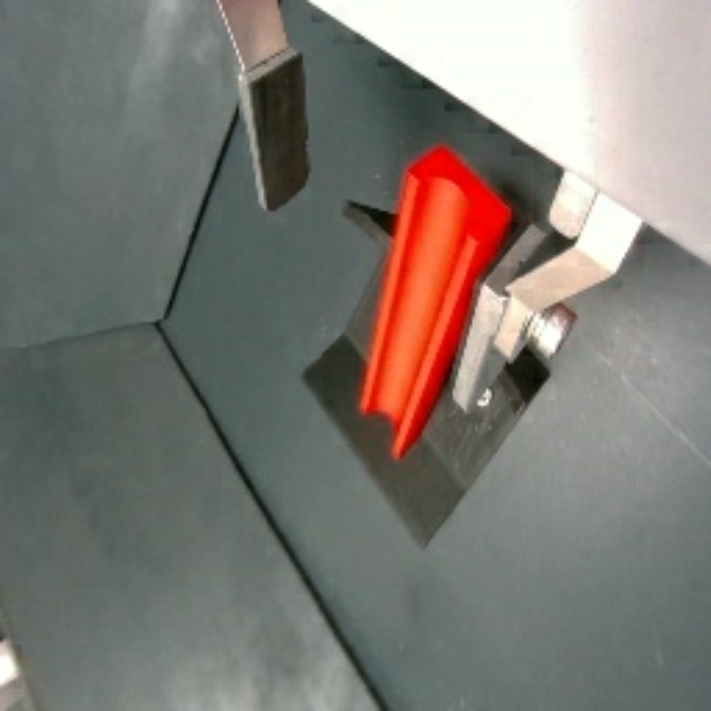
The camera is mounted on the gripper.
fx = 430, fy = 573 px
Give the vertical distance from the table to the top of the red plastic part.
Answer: 11.0cm
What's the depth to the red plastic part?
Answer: 18.4cm
